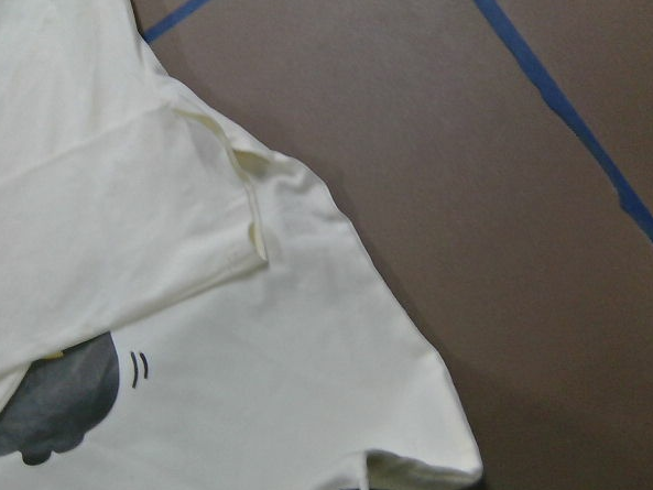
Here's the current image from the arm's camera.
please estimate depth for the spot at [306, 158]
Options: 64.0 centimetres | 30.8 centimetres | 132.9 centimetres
30.8 centimetres
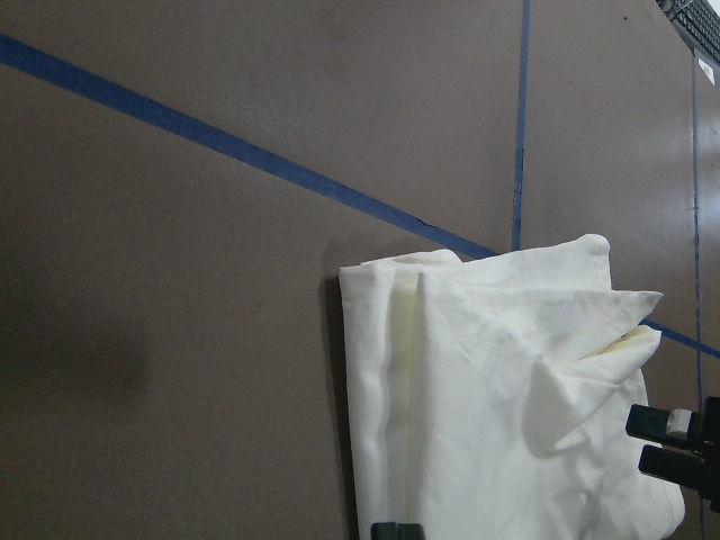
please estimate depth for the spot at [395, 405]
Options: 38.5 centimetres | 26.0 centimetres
26.0 centimetres
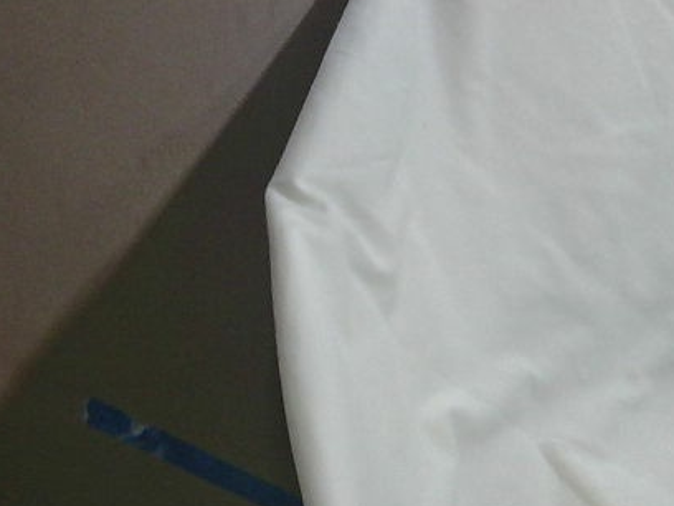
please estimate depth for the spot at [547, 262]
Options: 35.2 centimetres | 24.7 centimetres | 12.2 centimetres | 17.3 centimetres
35.2 centimetres
